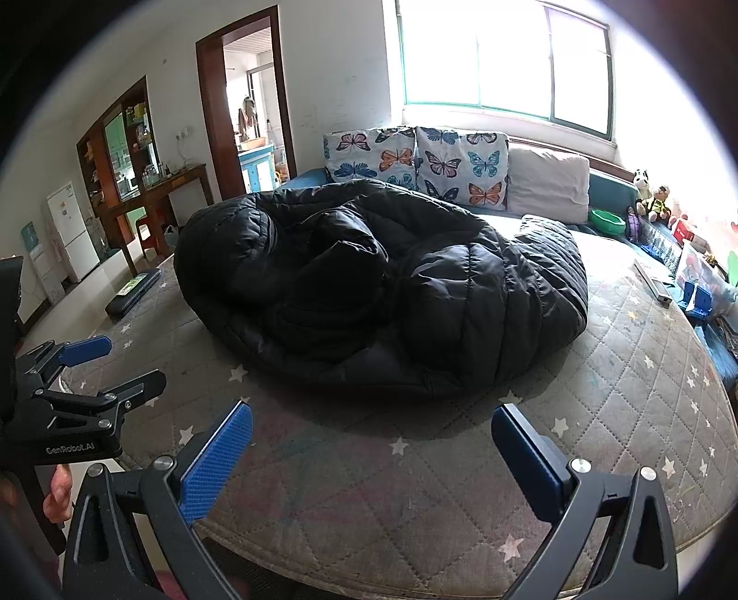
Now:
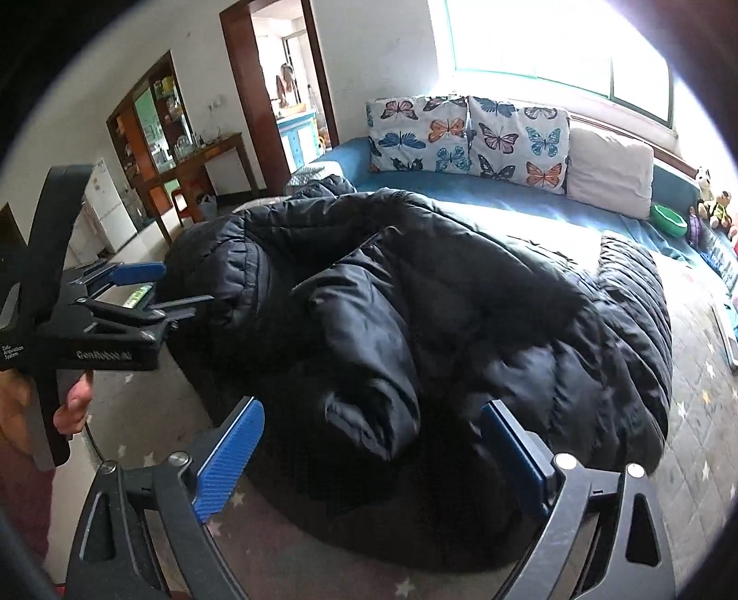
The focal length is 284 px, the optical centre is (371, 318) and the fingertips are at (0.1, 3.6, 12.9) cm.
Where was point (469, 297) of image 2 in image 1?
[411, 228]
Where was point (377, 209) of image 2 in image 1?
[349, 189]
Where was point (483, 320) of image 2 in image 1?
[421, 240]
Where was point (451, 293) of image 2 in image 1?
[399, 226]
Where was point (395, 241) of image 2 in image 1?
[363, 201]
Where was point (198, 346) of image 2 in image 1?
[213, 288]
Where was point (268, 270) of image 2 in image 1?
[274, 229]
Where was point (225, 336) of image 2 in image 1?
[242, 270]
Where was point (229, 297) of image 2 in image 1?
[249, 238]
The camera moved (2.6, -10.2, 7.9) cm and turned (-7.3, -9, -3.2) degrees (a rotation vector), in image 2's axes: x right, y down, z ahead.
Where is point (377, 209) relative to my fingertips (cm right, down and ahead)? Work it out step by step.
Match in image 1: (349, 189)
Lens distortion: too large to triangulate
Depth ~ 19.6 cm
Right of the camera ~ 0.5 cm
Down from the camera ~ -8.0 cm
Offset = (right, down, depth) - fingertips = (0.5, -8.0, 19.6) - (0.1, 3.6, 12.9) = (0.4, -11.6, 6.7) cm
Would the fingertips close on that exact spot? no
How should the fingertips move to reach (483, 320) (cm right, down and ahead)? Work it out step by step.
Match in image 1: (421, 240)
Lens distortion: small
With the camera's turn undone = (421, 240) rotated by (7.3, 9, 3.2) degrees = (478, 199)
Shift in y = 199 - 320 = -121 px
Pixels from centre = 199 - 318 = -119 px
Depth = (focal length * move down - pixels from centre * move ahead) / shift = (284 * (-10.2) - (-119) * 7.9) / (-121) = (-2896.8 - (-940.1)) / (-121) = -1956.7 / (-121) = 16.2 cm
Right of the camera ~ 6.8 cm
Down from the camera ~ 0.1 cm
Offset = (right, down, depth) - fingertips = (6.8, 0.1, 16.2) - (0.1, 3.6, 12.9) = (6.7, -3.5, 3.3) cm
Would the fingertips close on that exact spot? no
